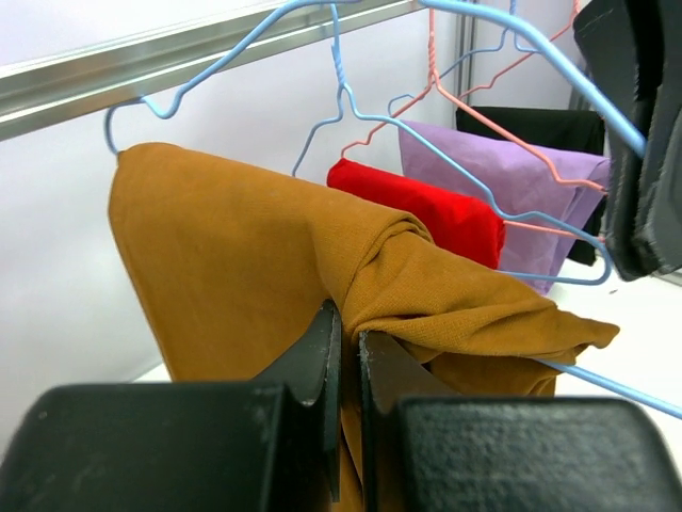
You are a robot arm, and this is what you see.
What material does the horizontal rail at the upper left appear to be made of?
The rail appears to be made of metal.

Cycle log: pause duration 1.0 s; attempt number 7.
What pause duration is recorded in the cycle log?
The recorded pause duration is 1.0 s.

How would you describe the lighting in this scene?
The scene is brightly lit, with the pale background appearing nearly white.

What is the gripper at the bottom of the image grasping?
A brown cloth

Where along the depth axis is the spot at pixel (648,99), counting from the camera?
13.4 centimetres

